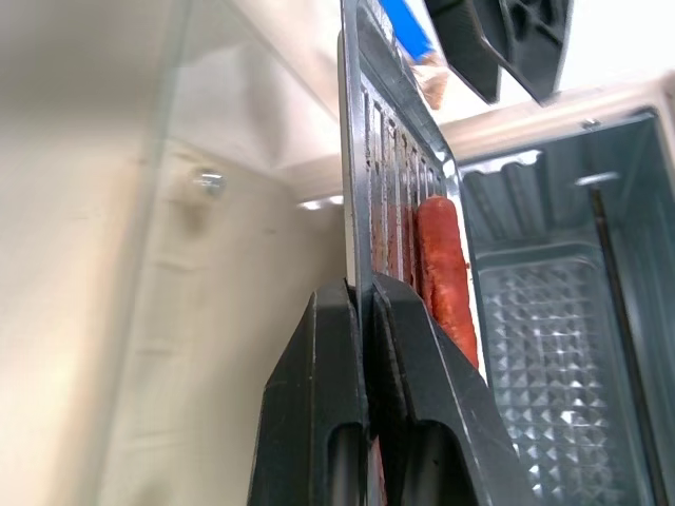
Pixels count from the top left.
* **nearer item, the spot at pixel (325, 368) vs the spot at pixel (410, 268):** The spot at pixel (325, 368).
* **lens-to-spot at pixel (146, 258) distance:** 15.8 cm.
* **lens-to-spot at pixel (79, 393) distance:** 13.0 cm.
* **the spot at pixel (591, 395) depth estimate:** 29.1 cm.
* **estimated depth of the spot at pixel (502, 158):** 23.5 cm.
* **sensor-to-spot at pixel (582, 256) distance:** 32.1 cm.
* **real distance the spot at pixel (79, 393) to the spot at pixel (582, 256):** 33.6 cm.
